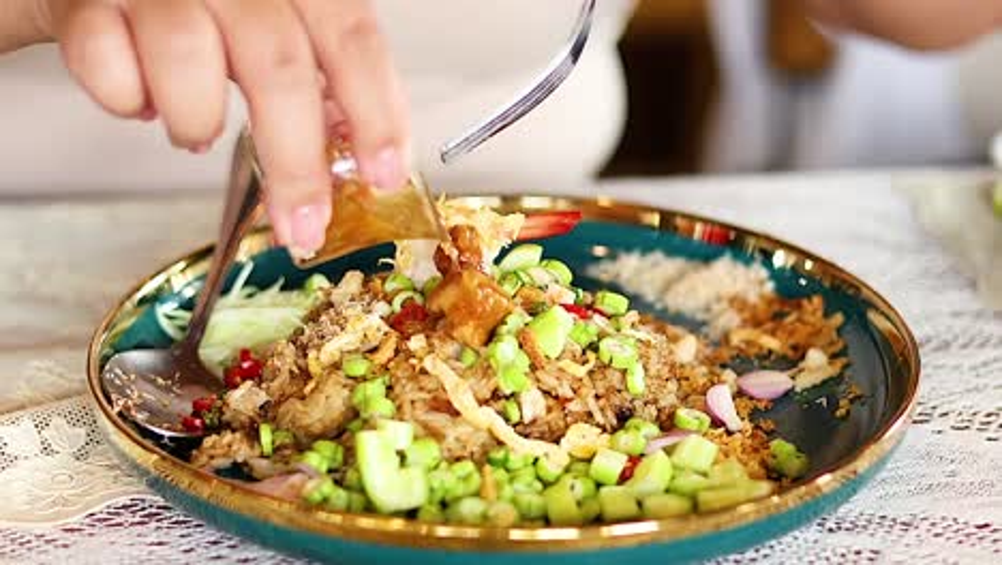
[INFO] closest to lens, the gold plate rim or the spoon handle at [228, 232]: the gold plate rim
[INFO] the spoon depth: 68.8 cm
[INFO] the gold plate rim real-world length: 21.8 cm
